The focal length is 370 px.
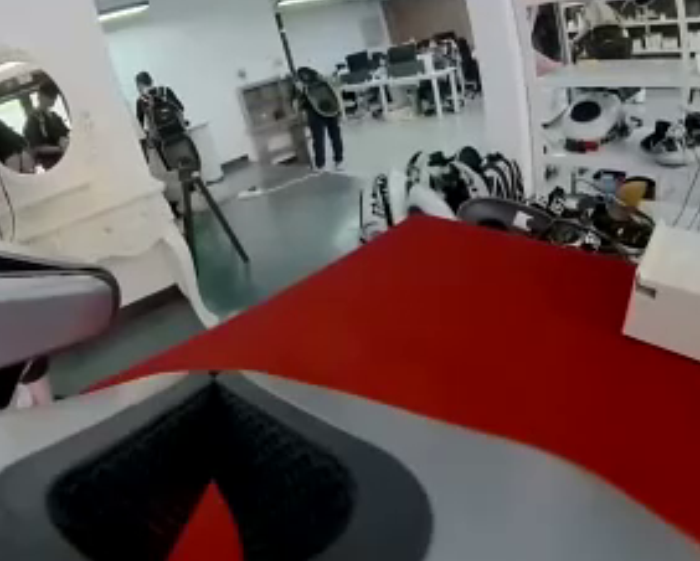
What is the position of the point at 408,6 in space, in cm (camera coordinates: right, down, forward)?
(128.1, -451.3, 551.6)

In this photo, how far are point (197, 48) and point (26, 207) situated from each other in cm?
372.8

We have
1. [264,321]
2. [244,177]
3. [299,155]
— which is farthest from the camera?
[299,155]

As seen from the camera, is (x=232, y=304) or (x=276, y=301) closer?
(x=276, y=301)

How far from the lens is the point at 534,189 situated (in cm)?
221.4

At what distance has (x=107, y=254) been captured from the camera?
132.7 centimetres

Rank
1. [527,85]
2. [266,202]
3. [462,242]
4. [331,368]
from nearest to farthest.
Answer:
1. [331,368]
2. [462,242]
3. [527,85]
4. [266,202]

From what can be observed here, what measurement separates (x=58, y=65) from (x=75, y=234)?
87.5 cm

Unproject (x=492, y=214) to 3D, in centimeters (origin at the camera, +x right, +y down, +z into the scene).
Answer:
(67.6, -28.7, 179.9)

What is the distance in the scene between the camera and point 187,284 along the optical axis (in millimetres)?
1645

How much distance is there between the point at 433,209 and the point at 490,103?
808mm

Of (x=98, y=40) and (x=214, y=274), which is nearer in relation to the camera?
(x=98, y=40)

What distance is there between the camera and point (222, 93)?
13.849 feet

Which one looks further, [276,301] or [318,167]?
[318,167]

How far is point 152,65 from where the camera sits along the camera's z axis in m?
3.627

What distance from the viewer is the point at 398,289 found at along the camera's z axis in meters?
0.582

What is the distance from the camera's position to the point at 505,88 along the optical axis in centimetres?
193.1

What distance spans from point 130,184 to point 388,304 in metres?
1.620

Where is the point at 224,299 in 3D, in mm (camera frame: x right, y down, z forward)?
(-663, 115, 1968)

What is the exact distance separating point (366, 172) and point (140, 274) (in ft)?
8.354

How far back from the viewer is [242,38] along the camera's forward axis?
4.133m

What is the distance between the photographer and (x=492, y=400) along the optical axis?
397 millimetres

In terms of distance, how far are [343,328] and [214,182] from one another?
13.125ft
